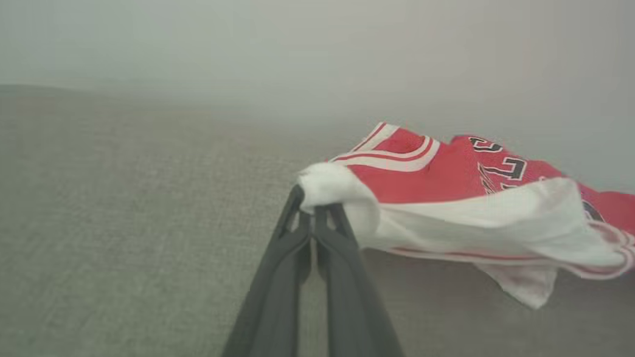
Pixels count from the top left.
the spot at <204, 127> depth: 29 cm
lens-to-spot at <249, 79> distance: 44 cm
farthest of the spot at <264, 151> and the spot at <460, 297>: the spot at <264, 151>
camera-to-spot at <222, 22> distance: 39 cm
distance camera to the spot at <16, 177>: 20 cm
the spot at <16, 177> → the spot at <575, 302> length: 43 cm
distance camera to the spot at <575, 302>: 23 cm
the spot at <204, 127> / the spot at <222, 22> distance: 18 cm
